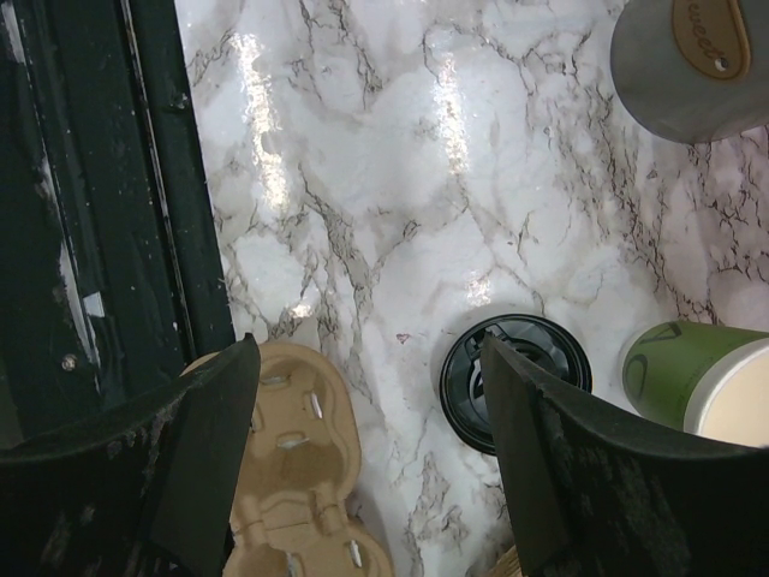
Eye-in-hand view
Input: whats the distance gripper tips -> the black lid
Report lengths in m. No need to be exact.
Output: 0.18
